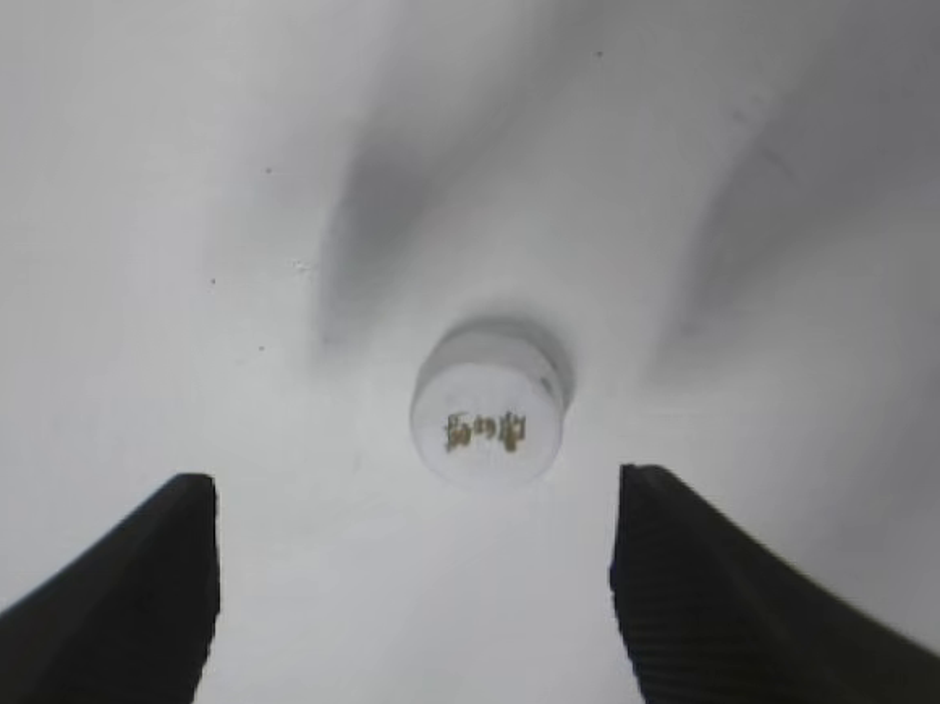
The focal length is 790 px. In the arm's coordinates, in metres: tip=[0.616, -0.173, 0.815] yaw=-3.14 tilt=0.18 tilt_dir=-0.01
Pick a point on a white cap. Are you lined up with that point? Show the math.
White cap: at (489, 408)
Where the gripper would land: (442, 437)
Offset right in the image ≈ 0.008 m
Offset up in the image ≈ 0.006 m
Image right, in the arm's axes = (cos(yaw), sin(yaw)) = (cos(-3.14), sin(-3.14)) = (-1.000, -0.002)
Image up, in the arm's axes = (-sin(yaw), cos(yaw)) = (0.002, -1.000)
Move = offset right × image right + offset up × image up = 0.008 × (-1.000, -0.002) + 0.006 × (0.002, -1.000) = (-0.008, -0.006) m
New position = tip + move = (0.616, -0.173) + (-0.008, -0.006) = (0.608, -0.179) m
Distance to move = √((-0.008)² + (-0.006)²) = 0.010 m
Lined up (within 0.02 m)? 0.010 < 0.02, so yes
